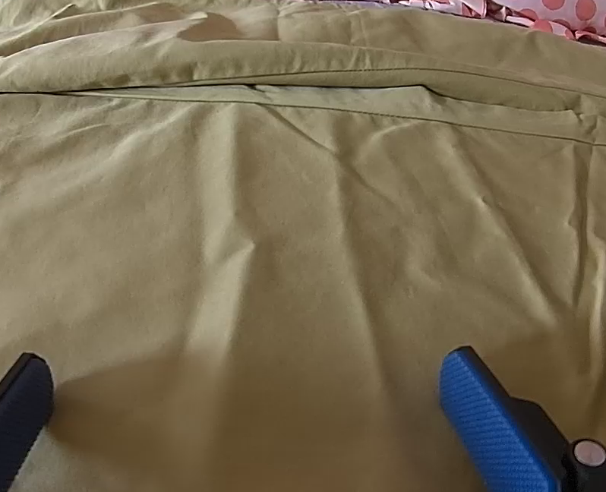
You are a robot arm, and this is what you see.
Question: Between the spot at pixel (x=332, y=203) and the spot at pixel (x=177, y=418), which is at greater depth?
Answer: the spot at pixel (x=332, y=203)

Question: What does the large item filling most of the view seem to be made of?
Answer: It seems to be made of woven fabric.

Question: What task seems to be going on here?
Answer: A gripper seems to be handling or getting ready to handle a piece of cloth, perhaps to fold or straighten it.

Question: Order the spot at pixel (x=235, y=219) and the spot at pixel (x=90, y=365) by distance to the camera: which is closest?
Answer: the spot at pixel (x=90, y=365)

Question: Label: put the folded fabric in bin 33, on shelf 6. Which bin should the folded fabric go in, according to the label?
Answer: Bin 33

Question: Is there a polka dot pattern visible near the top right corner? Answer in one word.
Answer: Yes

Question: Checking: how far is the spot at pixel (x=482, y=413) from my camera right now?
Answer: 9.0 cm

